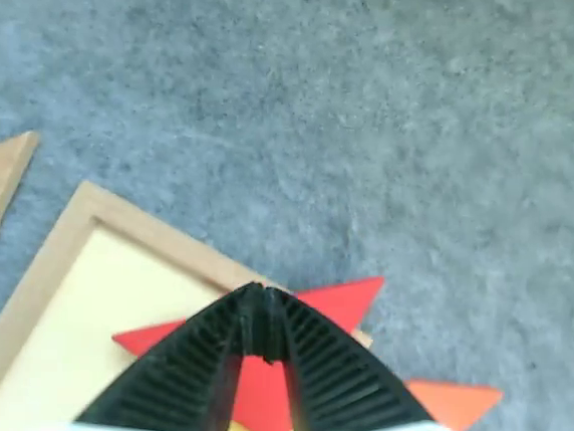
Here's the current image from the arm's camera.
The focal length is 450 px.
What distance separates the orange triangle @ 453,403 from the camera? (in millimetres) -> 161
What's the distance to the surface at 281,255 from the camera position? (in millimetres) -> 173
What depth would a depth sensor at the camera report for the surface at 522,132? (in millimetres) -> 179
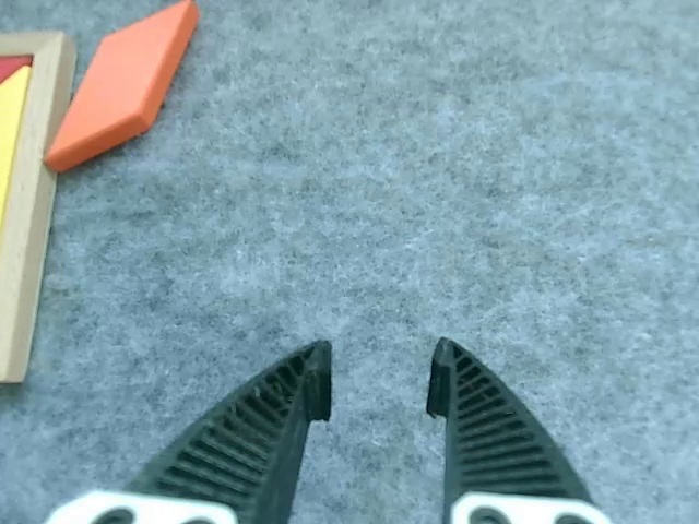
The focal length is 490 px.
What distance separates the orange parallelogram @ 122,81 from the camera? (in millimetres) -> 165
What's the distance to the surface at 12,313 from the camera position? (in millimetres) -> 145
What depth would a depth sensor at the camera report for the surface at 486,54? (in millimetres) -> 171
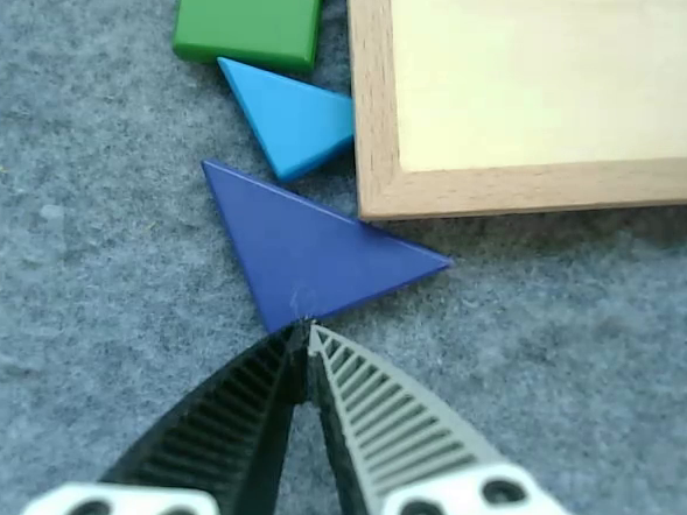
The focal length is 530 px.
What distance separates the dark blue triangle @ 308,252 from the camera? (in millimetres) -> 124
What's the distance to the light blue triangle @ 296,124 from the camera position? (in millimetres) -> 127
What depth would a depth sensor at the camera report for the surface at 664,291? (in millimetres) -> 128
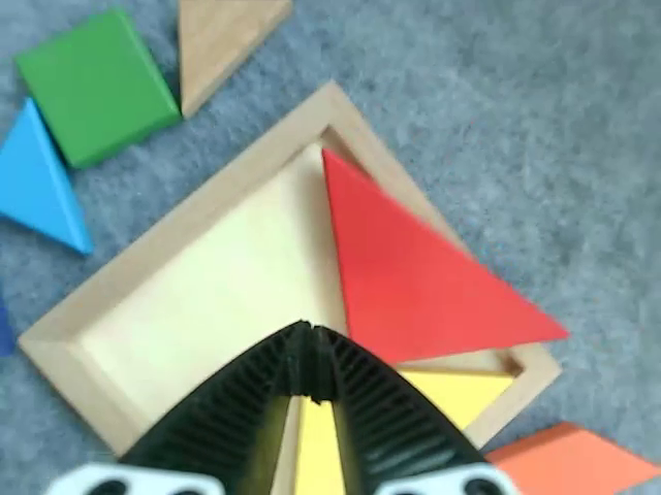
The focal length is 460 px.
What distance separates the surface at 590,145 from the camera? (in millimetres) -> 163
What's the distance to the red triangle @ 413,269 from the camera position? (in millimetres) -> 142
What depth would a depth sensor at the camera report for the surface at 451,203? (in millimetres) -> 158
